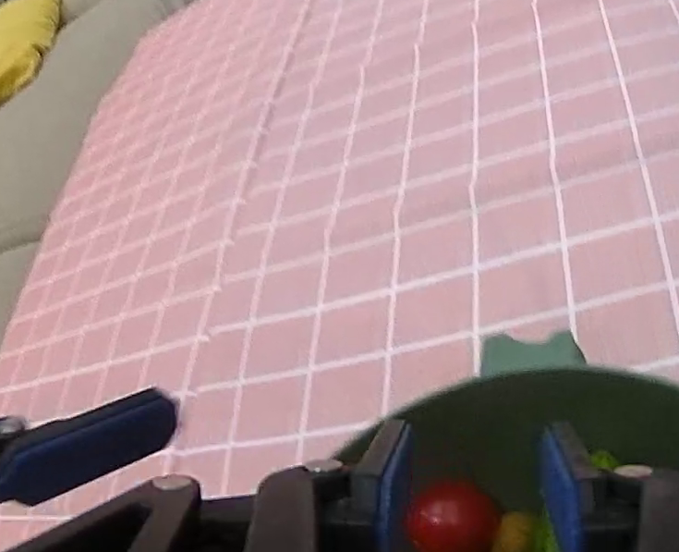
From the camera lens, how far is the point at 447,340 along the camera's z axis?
327 mm

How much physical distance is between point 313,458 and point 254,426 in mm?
47

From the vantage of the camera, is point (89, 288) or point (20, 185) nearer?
point (89, 288)

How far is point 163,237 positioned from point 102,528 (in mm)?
468

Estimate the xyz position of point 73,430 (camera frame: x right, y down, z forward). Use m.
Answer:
(-0.071, 0.039, 0.169)

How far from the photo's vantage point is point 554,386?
0.643 ft

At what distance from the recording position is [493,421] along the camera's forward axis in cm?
21.1

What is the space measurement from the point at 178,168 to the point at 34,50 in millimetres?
752

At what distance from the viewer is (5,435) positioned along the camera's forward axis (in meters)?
0.164

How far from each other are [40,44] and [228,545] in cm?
129.8

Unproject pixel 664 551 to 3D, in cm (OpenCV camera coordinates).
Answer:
(3.6, 3.2, 6.8)

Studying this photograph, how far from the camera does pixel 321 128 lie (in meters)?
0.502

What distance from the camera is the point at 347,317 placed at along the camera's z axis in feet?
1.225

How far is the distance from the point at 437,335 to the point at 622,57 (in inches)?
8.21

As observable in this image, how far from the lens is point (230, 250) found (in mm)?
474

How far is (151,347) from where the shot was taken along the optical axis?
456 millimetres

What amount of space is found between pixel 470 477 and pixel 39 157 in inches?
31.59

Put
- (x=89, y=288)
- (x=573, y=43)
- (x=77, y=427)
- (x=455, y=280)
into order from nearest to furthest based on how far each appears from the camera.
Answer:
(x=77, y=427), (x=455, y=280), (x=573, y=43), (x=89, y=288)

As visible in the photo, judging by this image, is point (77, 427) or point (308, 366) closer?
point (77, 427)

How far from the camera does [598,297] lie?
295mm

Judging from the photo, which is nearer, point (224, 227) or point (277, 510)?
point (277, 510)

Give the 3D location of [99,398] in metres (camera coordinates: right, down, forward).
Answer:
(-0.170, 0.083, 0.458)

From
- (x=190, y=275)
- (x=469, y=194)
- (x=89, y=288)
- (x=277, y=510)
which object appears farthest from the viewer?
(x=89, y=288)
